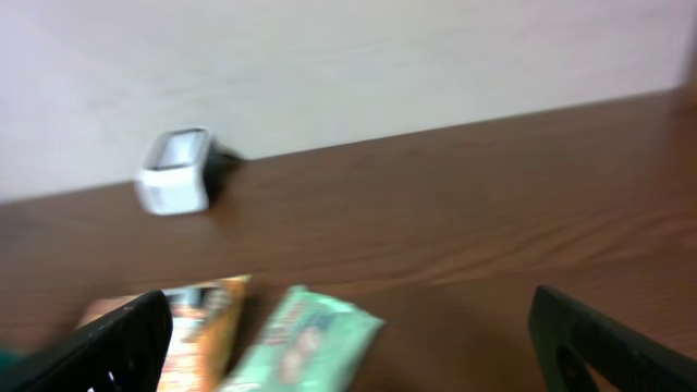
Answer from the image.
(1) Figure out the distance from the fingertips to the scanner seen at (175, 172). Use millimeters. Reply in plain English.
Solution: Distance is 445 mm.
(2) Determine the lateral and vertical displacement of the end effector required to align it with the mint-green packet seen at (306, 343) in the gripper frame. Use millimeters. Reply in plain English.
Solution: 28 mm to the left and 125 mm down.
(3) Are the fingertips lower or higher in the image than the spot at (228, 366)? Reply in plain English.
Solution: The fingertips are higher in the image.
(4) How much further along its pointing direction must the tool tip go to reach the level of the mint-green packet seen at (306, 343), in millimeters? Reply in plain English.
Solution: Around 108 mm forward.
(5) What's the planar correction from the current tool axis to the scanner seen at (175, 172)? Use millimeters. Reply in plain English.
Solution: It's 230 mm to the left and 98 mm down.
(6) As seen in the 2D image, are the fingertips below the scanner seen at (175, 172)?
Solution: Yes.
